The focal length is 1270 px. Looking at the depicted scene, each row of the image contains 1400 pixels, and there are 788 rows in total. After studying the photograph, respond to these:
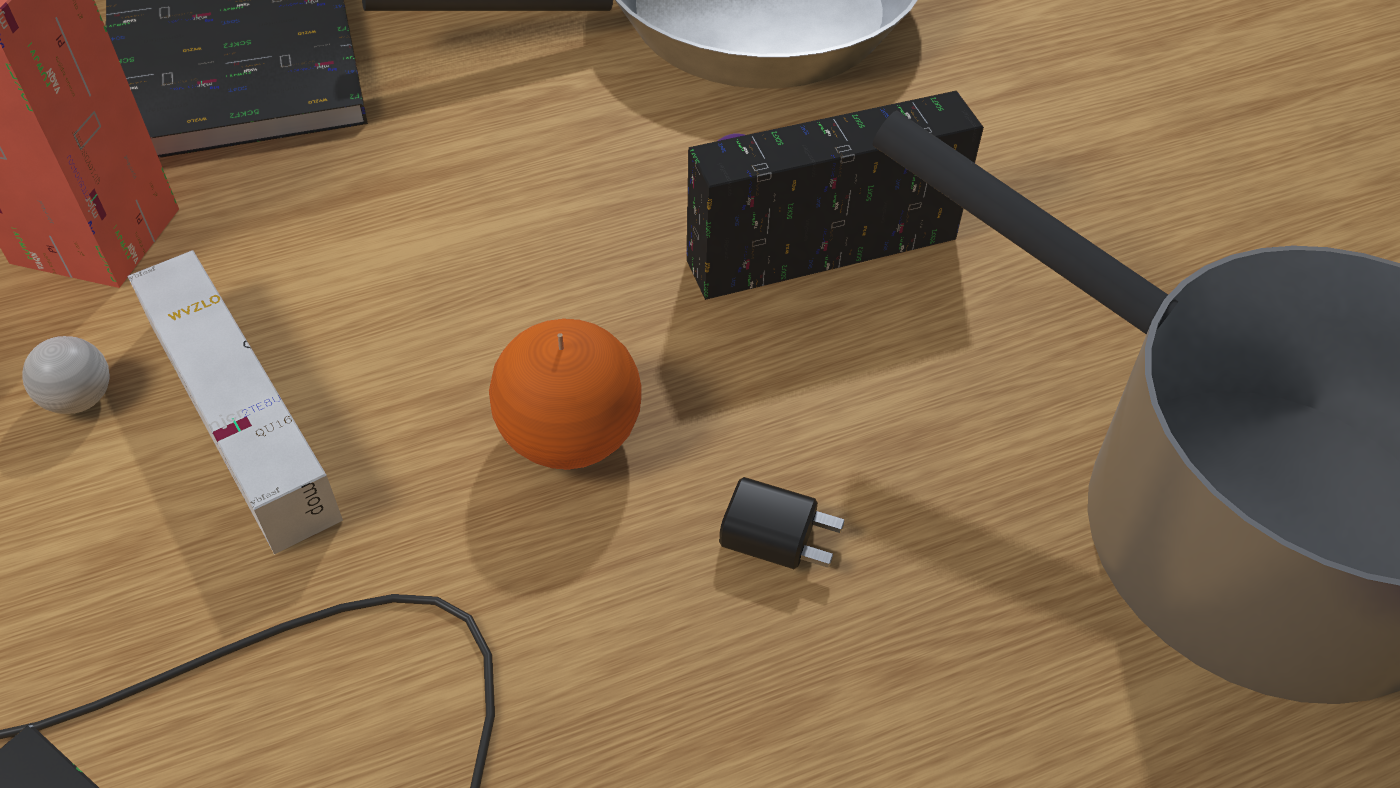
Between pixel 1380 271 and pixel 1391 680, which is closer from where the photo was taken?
pixel 1391 680

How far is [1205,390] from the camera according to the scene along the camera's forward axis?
28.62 inches

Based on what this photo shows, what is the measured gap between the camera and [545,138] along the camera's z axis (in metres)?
0.861

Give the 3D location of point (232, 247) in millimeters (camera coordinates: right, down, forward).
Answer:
(-291, -91, 790)

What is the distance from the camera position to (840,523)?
2.151ft

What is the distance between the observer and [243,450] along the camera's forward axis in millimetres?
641

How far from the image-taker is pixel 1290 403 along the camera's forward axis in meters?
0.725

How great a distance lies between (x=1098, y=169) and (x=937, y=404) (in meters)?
0.242

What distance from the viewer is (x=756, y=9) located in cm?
95.2

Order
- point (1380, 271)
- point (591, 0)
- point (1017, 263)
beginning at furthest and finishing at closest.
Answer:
point (591, 0), point (1017, 263), point (1380, 271)

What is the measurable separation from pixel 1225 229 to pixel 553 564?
487 millimetres

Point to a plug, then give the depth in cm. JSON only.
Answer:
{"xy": [774, 524], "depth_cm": 64.2}

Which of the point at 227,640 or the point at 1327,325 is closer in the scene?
the point at 227,640

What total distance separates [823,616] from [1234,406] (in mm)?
277

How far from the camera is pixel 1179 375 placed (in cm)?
70.7

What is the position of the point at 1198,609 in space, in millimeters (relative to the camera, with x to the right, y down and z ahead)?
(235, 102, 598)

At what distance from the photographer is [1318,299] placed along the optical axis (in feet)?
2.194

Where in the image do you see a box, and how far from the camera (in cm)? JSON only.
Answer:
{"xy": [237, 402], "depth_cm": 66.0}

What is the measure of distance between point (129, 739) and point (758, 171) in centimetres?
42.8
